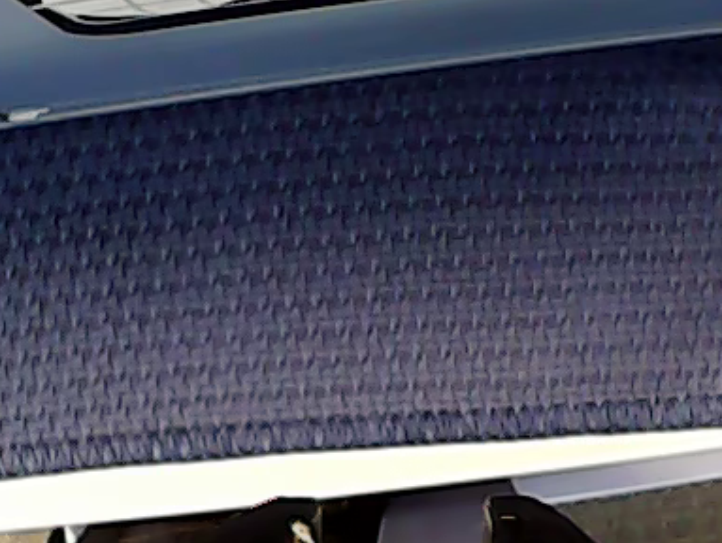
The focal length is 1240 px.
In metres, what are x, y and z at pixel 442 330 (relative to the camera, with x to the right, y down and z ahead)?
(0.022, 0.016, 0.333)

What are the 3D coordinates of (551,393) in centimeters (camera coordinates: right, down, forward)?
(5.2, 3.3, 33.5)

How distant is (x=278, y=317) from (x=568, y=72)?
0.332ft

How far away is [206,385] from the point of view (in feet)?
1.100

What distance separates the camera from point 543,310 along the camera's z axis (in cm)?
33.2

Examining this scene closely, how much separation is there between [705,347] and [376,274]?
0.301ft

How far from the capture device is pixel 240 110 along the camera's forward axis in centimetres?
32.8

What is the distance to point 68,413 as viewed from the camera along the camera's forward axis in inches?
13.30

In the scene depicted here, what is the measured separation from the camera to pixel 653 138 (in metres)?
0.327

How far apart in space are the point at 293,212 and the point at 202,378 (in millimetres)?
51

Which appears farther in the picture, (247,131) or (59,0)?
(247,131)

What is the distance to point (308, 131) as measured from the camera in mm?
328

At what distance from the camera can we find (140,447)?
0.336 m

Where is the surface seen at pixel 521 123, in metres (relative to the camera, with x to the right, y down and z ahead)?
(0.042, -0.039, 0.327)

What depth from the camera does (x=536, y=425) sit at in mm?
336

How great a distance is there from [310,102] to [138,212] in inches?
2.14

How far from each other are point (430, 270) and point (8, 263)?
114 millimetres

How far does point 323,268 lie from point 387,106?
0.046 meters

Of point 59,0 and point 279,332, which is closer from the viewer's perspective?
point 59,0

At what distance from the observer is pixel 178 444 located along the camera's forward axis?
0.335 m
